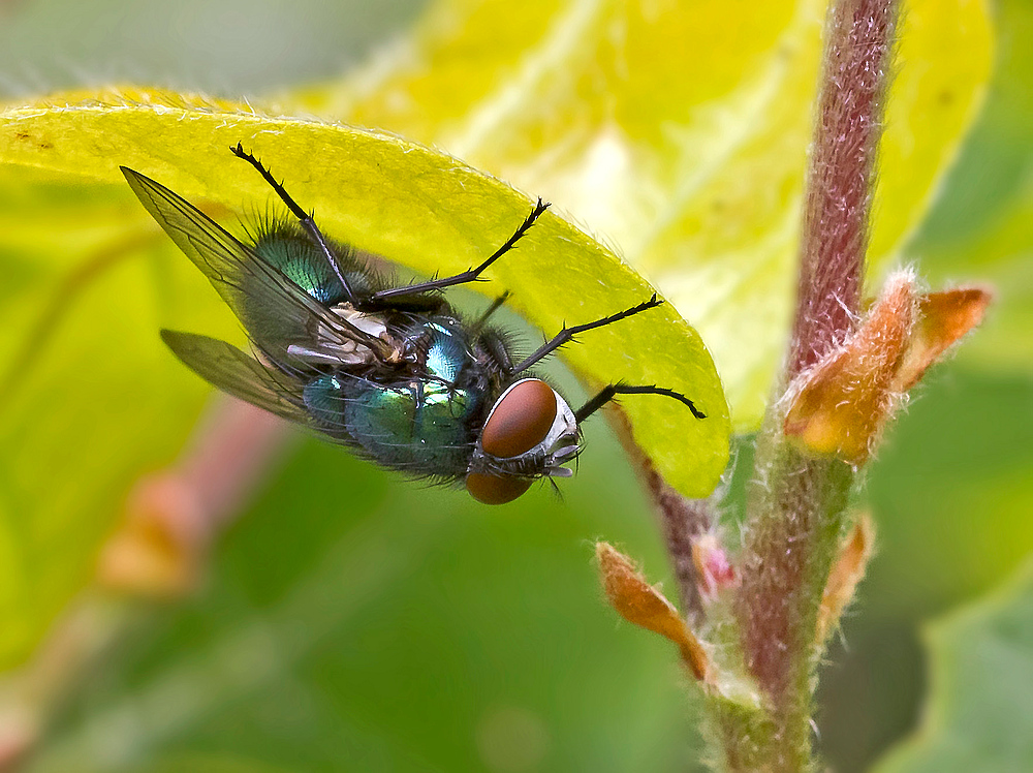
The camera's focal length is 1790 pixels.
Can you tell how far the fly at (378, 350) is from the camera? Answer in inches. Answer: 1.7 inches
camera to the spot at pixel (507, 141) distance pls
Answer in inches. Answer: 1.9 inches
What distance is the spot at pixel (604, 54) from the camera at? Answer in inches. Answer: 1.9 inches
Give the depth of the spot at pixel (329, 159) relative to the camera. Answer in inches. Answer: 1.3 inches
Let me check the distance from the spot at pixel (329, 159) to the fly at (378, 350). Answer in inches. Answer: 0.5 inches
